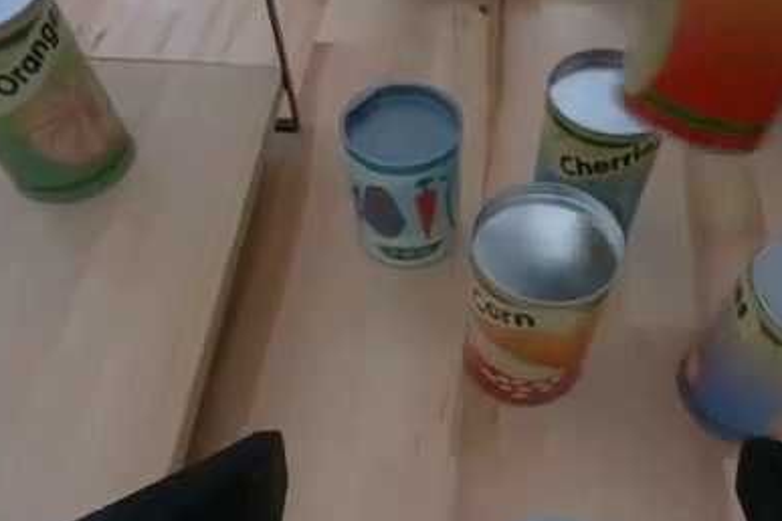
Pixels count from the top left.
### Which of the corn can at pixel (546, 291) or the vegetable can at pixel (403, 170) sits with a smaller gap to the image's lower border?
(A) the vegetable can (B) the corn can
B

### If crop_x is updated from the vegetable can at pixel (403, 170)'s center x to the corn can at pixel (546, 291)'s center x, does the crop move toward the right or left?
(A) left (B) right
B

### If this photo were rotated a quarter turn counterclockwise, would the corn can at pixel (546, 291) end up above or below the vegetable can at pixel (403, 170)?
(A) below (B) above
B

